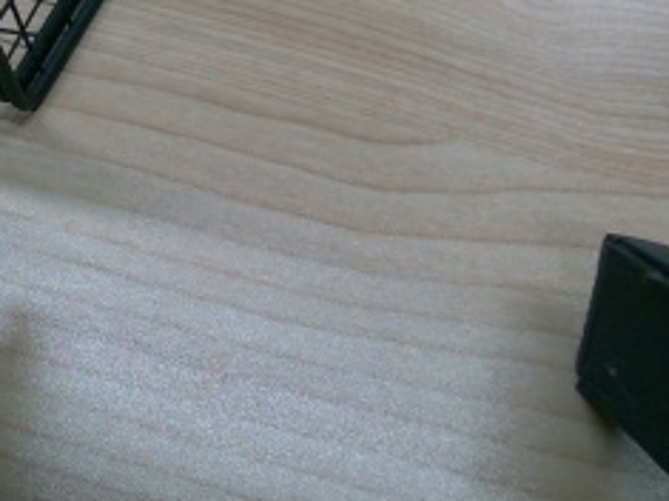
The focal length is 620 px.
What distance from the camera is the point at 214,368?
0.096 metres

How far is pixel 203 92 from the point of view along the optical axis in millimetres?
116

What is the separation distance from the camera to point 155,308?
9.8 cm

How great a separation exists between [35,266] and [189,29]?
0.058 metres

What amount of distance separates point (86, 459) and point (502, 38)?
0.111 meters

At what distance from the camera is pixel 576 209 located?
0.117 meters

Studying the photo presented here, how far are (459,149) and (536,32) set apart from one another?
1.38 inches

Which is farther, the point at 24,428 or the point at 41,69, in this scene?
the point at 41,69

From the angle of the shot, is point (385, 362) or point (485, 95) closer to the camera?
point (385, 362)

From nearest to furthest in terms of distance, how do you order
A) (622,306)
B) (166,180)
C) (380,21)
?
(622,306), (166,180), (380,21)

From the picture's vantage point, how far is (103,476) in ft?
0.285

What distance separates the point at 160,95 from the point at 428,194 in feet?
0.175

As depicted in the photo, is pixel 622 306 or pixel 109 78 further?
pixel 109 78

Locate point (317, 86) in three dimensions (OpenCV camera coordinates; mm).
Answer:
(-4, -32, 120)

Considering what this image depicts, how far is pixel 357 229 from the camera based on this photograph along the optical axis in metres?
0.109

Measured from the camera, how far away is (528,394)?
10.2 cm

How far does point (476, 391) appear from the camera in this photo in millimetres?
101

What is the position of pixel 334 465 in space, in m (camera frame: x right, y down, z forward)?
(0.000, 0.031, 0.093)

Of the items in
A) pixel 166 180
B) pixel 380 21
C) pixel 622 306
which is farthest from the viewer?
pixel 380 21

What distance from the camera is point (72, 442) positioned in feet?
0.288

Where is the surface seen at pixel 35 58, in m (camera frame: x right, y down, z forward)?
(-0.057, -0.037, 0.109)

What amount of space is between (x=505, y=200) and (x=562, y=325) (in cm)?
2.3
